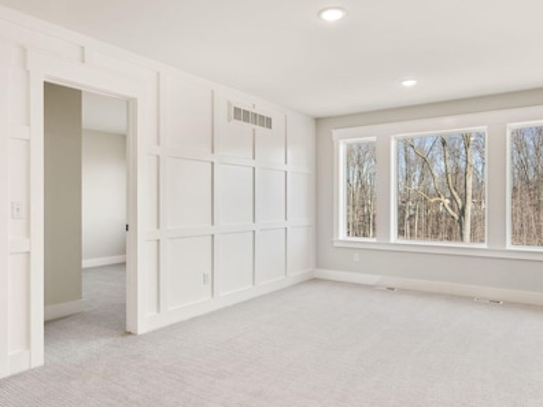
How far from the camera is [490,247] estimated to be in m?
5.15

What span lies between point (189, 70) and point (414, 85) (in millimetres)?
2496

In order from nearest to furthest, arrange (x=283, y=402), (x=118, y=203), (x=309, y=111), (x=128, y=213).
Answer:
1. (x=283, y=402)
2. (x=128, y=213)
3. (x=309, y=111)
4. (x=118, y=203)

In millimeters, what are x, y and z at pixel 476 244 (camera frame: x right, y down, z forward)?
(2617, 528, 5313)

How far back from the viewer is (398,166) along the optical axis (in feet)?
19.4

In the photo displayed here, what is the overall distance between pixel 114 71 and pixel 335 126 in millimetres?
3634

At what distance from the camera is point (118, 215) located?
846 centimetres

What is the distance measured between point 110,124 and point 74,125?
3091 millimetres

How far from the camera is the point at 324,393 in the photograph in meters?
2.57

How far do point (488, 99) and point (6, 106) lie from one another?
16.7ft

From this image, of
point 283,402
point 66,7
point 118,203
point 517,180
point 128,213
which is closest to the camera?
point 283,402

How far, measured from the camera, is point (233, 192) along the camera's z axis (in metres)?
4.93

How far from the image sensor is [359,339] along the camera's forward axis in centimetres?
359

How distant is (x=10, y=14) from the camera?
291 centimetres

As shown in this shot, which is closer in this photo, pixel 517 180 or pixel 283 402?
pixel 283 402

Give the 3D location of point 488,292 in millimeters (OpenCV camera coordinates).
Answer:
(2675, 1100, 5113)

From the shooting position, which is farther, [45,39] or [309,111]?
[309,111]

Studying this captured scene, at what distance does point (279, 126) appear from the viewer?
18.8 feet

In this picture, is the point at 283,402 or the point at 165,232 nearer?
the point at 283,402

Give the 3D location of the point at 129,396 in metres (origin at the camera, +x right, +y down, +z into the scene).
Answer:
(-0.87, 1.18, 2.54)

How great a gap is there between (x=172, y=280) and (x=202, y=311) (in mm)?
546

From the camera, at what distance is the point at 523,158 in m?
5.02

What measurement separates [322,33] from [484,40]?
1.34m
